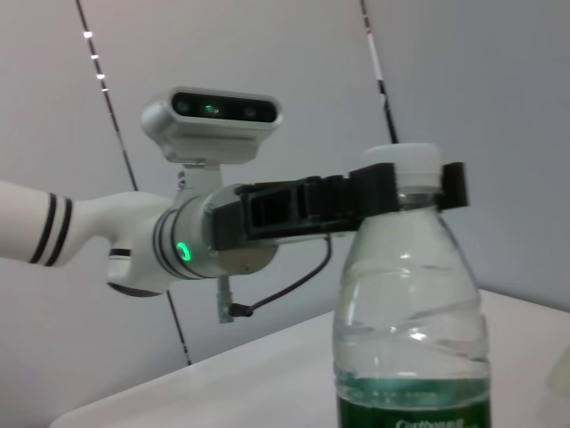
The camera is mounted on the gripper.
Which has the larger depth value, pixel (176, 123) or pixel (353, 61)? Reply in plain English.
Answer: Pixel (353, 61), it's more distant.
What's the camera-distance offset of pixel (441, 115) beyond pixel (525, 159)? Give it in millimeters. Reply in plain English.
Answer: 128 mm behind.
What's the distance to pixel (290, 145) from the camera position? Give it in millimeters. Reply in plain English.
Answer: Approximately 843 mm.
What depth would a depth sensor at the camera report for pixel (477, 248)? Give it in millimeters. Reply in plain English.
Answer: Depth: 782 mm.
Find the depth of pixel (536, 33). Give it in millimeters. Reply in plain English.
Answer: It's 562 mm away.
